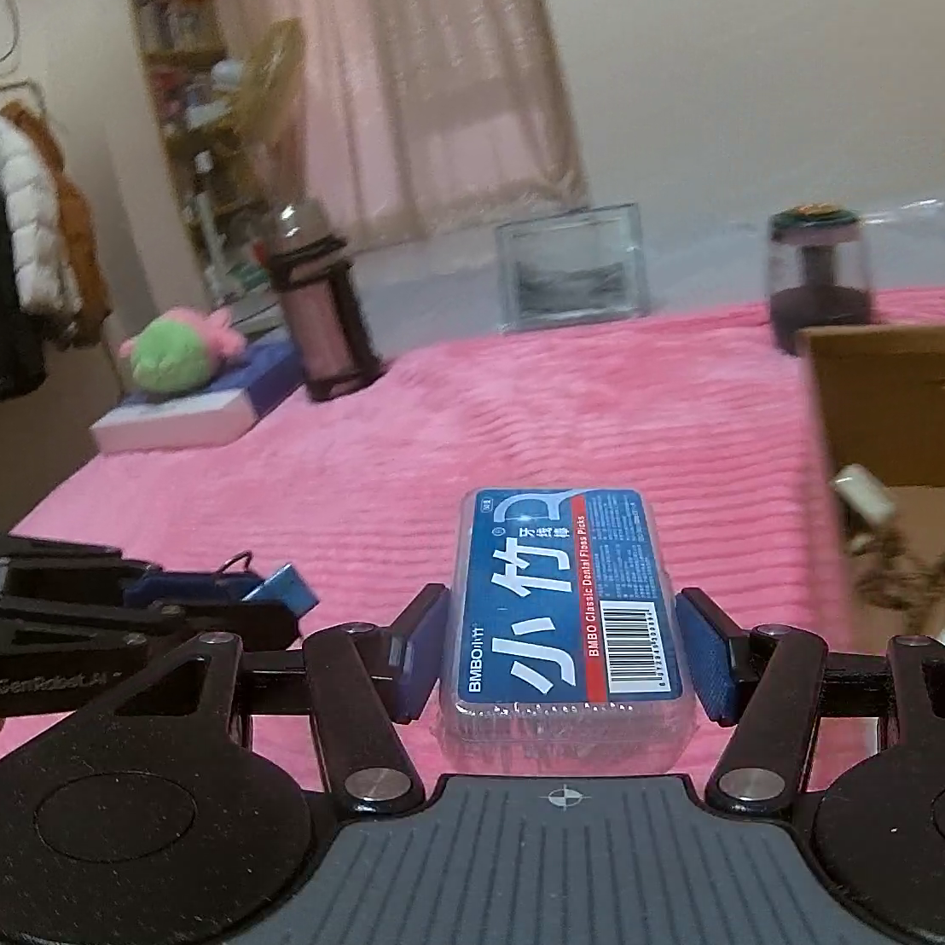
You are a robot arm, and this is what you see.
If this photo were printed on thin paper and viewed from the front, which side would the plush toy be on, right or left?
Left.
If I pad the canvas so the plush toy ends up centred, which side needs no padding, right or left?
Right.
